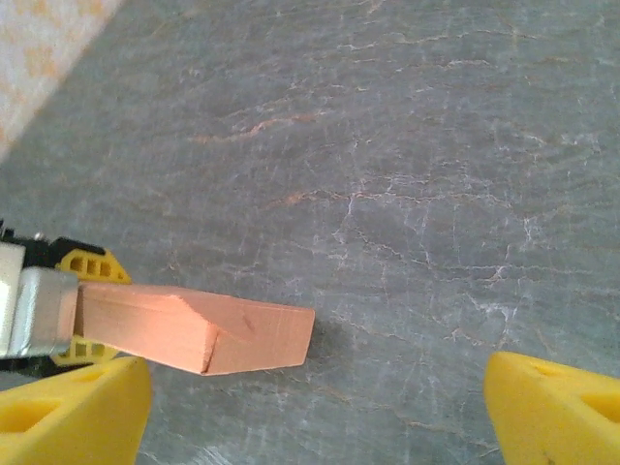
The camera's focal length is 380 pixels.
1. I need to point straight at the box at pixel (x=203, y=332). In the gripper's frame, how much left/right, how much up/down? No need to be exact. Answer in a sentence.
It's 6 centimeters left and 6 centimeters down.
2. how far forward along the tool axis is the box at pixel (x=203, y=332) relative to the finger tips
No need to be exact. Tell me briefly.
Still 8 centimeters.
